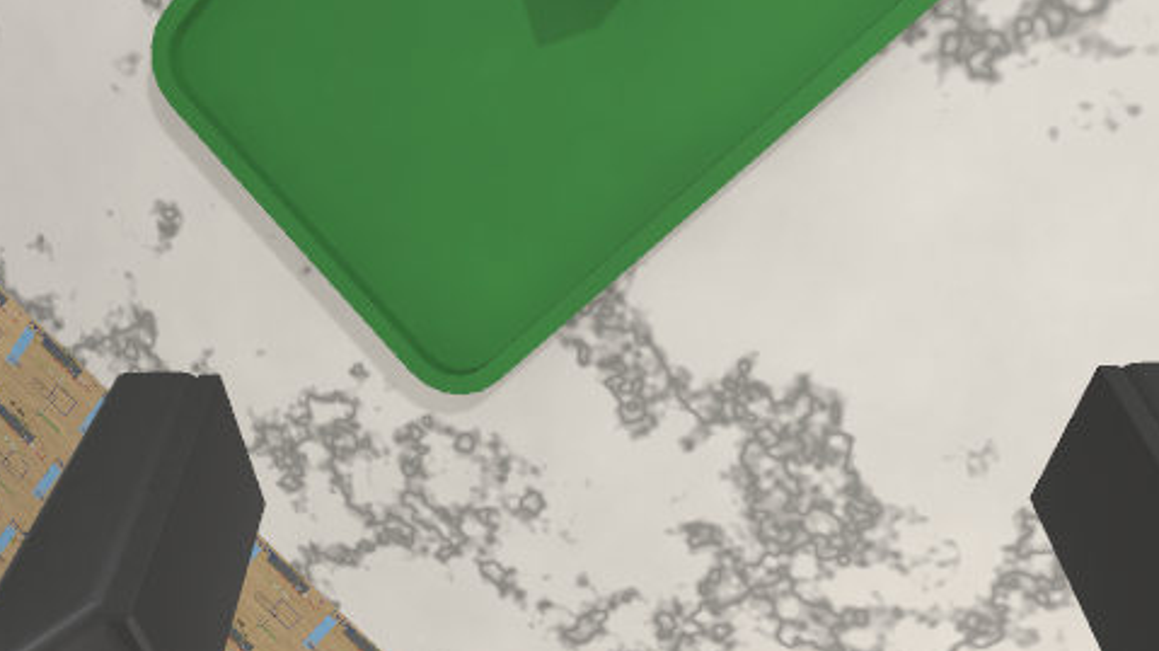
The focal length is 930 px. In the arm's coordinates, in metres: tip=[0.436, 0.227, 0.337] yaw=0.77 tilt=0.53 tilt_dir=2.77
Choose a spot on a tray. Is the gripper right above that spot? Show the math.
Tray: at (647, 88)
Spot straight below the gripper: (745, 170)
Offset right in the picture ≈ -0.036 m
Offset up in the picture ≈ 0.029 m
Picture right, in the arm's axes = (cos(yaw), sin(yaw)) = (cos(0.77), sin(0.77)) = (0.718, 0.696)
Picture up, in the arm's axes = (-sin(yaw), cos(yaw)) = (-0.696, 0.718)
Move = offset right × picture right + offset up × picture up = -0.036 × (0.718, 0.696) + 0.029 × (-0.696, 0.718) = (-0.046, -0.004) m
Goal = tip + move = (0.436, 0.227) + (-0.046, -0.004) = (0.390, 0.223) m
Distance to move = √((-0.046)² + (-0.004)²) = 0.046 m
Lined up (within 0.02 m)? 0.046 ≥ 0.02, so no
